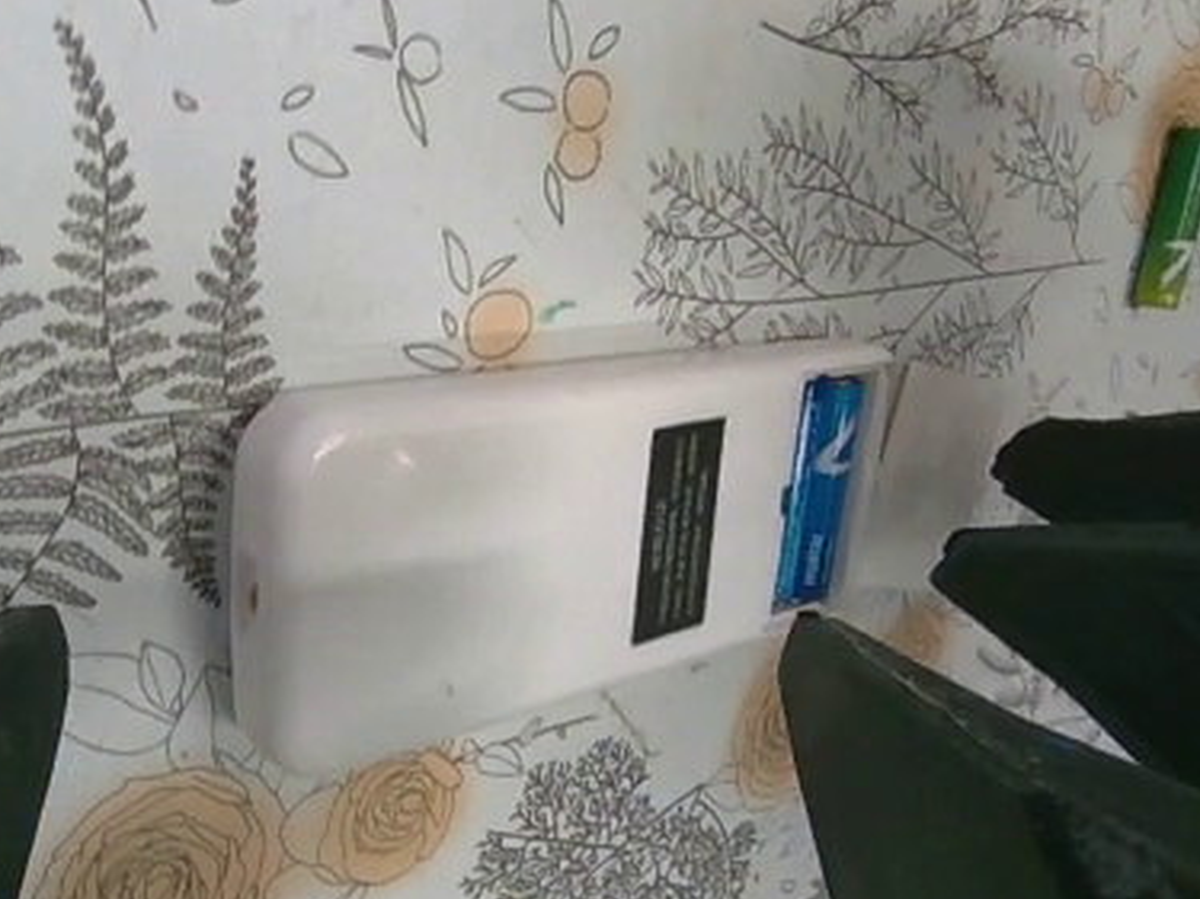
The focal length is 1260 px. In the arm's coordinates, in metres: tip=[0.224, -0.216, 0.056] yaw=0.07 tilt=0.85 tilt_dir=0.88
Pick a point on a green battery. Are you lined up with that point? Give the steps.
Green battery: at (1188, 145)
Where the gripper would land if it went straight down: (331, 593)
Error right in the image: about 0.246 m
Error up in the image: about 0.053 m
Image right, in the arm's axes = (cos(yaw), sin(yaw)) = (cos(0.07), sin(0.07)) = (0.998, 0.070)
Image up, in the arm's axes = (-sin(yaw), cos(yaw)) = (-0.070, 0.998)
Move = error right * image right + error up * image up = 0.246 * (0.998, 0.070) + 0.053 * (-0.070, 0.998) = (0.242, 0.070) m
New position = tip + move = (0.224, -0.216) + (0.242, 0.070) = (0.466, -0.146) m
Length of the move = sqrt(0.242^2 + 0.070^2) = 0.252 m
Lined up (within 0.02 m)? 0.252 >= 0.02, so no
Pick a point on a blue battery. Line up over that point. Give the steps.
Blue battery: at (833, 401)
Where the gripper would land if it went straight down: (331, 593)
Error right in the image: about 0.108 m
Error up in the image: about 0.010 m
Image right, in the arm's axes = (cos(yaw), sin(yaw)) = (cos(0.07), sin(0.07)) = (0.998, 0.070)
Image up, in the arm's axes = (-sin(yaw), cos(yaw)) = (-0.070, 0.998)
Move = error right * image right + error up * image up = 0.108 * (0.998, 0.070) + 0.010 * (-0.070, 0.998) = (0.107, 0.018) m
New position = tip + move = (0.224, -0.216) + (0.107, 0.018) = (0.331, -0.198) m
Length of the move = sqrt(0.107^2 + 0.018^2) = 0.109 m
Lined up to begin with (within 0.02 m)? 0.109 >= 0.02, so no
